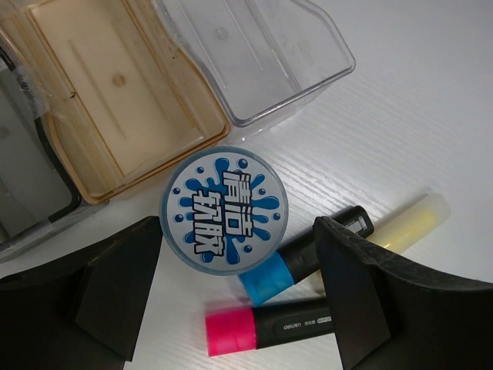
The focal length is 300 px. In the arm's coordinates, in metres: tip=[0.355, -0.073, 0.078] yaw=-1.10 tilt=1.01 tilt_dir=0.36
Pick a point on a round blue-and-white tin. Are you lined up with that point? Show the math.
Round blue-and-white tin: pixel (225, 211)
Where the gripper would land if lowered vertically: (236, 222)
Offset right in the picture ≈ -0.006 m
Offset up in the picture ≈ 0.005 m
Picture right, in the arm's axes = (cos(yaw), sin(yaw)) = (cos(-1.10), sin(-1.10)) = (0.454, -0.891)
Picture up, in the arm's axes = (-sin(yaw), cos(yaw)) = (0.891, 0.454)
Move = offset right × picture right + offset up × picture up = -0.006 × (0.454, -0.891) + 0.005 × (0.891, 0.454) = (0.002, 0.008) m
Goal = tip + move = (0.355, -0.073) + (0.002, 0.008) = (0.357, -0.065) m
Distance to move = √(0.002² + 0.008²) = 0.008 m
Lined up (within 0.02 m)? 0.008 < 0.02, so yes
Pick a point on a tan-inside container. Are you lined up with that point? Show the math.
Tan-inside container: pixel (132, 104)
Where the gripper would land if lowered vertically: (236, 222)
Offset right in the picture ≈ -0.065 m
Offset up in the picture ≈ 0.082 m
Picture right, in the arm's axes = (cos(yaw), sin(yaw)) = (cos(-1.10), sin(-1.10)) = (0.454, -0.891)
Picture up, in the arm's axes = (-sin(yaw), cos(yaw)) = (0.891, 0.454)
Move = offset right × picture right + offset up × picture up = -0.065 × (0.454, -0.891) + 0.082 × (0.891, 0.454) = (0.044, 0.095) m
Goal = tip + move = (0.355, -0.073) + (0.044, 0.095) = (0.399, 0.022) m
Distance to move = √(0.044² + 0.095²) = 0.105 m
Lined up (within 0.02 m)? 0.105 ≥ 0.02, so no
